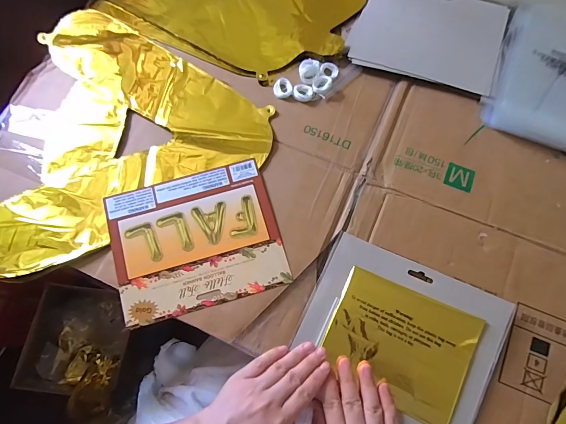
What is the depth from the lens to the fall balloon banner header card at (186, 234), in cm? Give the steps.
Edges: (114, 265), (277, 222)
Real span across the view ≈ 19.8 cm
Apparent span = √((277 - 114)² + (265 - 222)²) = 169 px
Focal length ≈ 340 px
Distance = focal length · real span / apparent span = 340 · 19.8 / 169 = 39.8 cm
